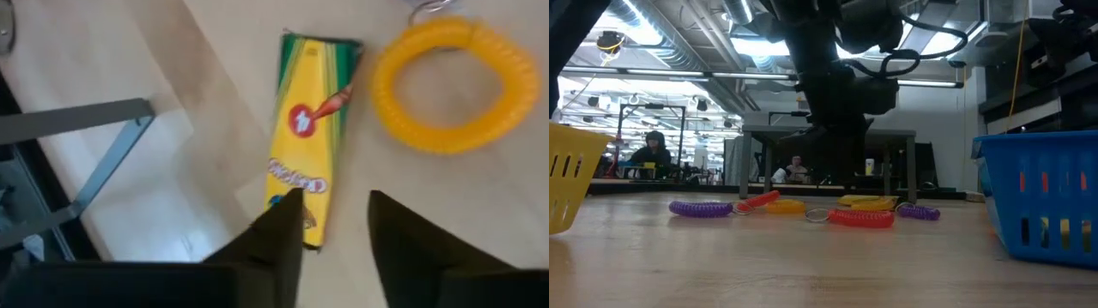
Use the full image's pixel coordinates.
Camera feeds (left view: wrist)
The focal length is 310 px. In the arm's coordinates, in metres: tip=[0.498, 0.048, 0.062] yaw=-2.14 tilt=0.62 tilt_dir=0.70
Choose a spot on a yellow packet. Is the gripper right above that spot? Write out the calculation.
Yellow packet: pixel (304, 159)
Where the gripper would land: (379, 175)
Offset right in the image ~ -0.033 m
Offset up in the image ~ 0.006 m
Image right, in the arm's axes = (cos(yaw), sin(yaw)) = (cos(-2.14), sin(-2.14)) = (-0.539, -0.842)
Image up, in the arm's axes = (-sin(yaw), cos(yaw)) = (0.842, -0.539)
Move = offset right * image right + offset up * image up = -0.033 * (-0.539, -0.842) + 0.006 * (0.842, -0.539) = (0.023, 0.025) m
Target = tip + move = (0.498, 0.048) + (0.023, 0.025) = (0.521, 0.073) m
Distance to move = sqrt(0.023**2 + 0.025**2) = 0.034 m
Lined up (within 0.02 m)? 0.034 >= 0.02, so no
